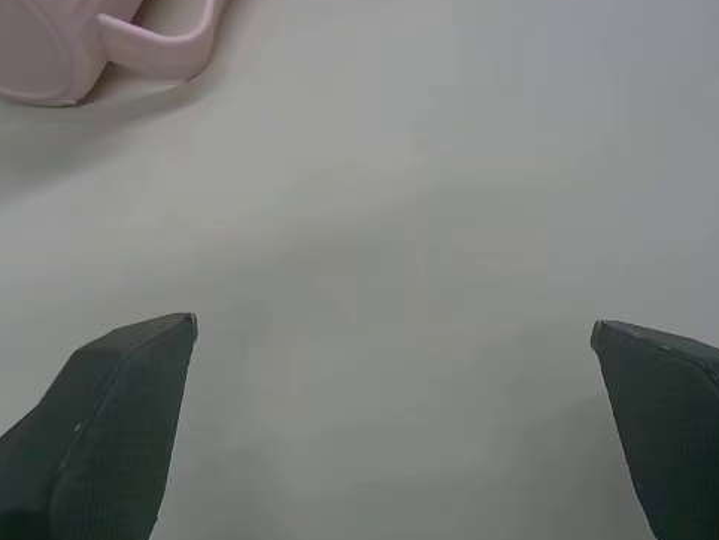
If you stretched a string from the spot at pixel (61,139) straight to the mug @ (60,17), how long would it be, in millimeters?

Straight line: 36 millimeters.

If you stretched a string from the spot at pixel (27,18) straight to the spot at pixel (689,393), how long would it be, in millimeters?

Straight line: 178 millimeters.

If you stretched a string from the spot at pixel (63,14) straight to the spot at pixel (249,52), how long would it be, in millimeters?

Straight line: 51 millimeters.

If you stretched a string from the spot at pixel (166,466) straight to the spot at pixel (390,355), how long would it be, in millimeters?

Straight line: 49 millimeters.

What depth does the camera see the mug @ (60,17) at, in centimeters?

16.1 centimeters, roughly.

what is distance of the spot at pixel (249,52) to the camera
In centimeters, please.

About 18.1 centimeters.

